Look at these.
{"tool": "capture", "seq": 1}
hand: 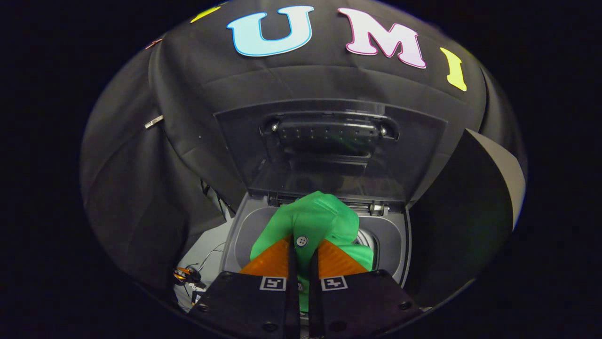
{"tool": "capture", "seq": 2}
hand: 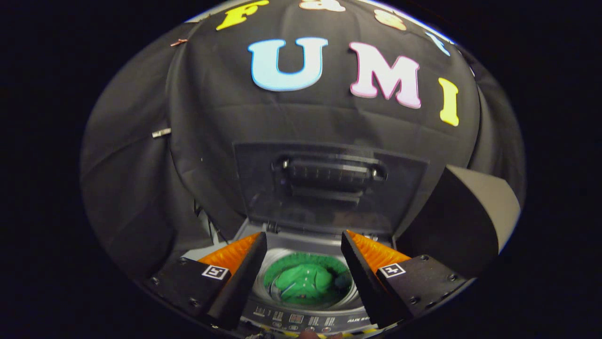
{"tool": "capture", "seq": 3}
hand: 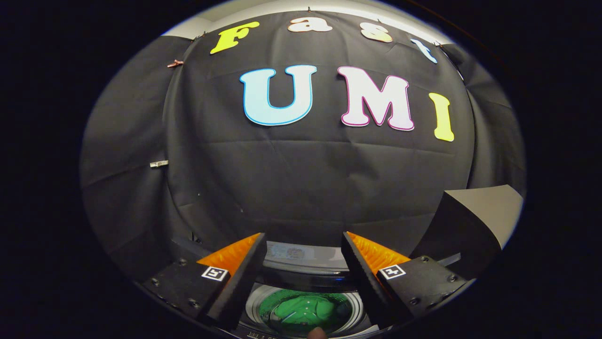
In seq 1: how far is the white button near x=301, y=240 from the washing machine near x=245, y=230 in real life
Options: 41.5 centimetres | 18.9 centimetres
18.9 centimetres
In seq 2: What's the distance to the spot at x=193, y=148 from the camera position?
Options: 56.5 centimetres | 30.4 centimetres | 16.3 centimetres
56.5 centimetres
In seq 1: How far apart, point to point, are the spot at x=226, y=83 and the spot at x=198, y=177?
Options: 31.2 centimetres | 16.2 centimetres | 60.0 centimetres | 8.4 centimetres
60.0 centimetres
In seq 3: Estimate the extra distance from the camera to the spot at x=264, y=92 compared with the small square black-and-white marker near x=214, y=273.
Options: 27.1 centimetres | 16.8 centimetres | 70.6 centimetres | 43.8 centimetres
43.8 centimetres
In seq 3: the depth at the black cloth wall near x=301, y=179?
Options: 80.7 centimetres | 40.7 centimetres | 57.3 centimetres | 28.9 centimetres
57.3 centimetres
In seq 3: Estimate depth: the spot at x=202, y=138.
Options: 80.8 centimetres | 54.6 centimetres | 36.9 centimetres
54.6 centimetres
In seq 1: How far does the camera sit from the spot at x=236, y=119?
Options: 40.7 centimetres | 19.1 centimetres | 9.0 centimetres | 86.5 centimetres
19.1 centimetres
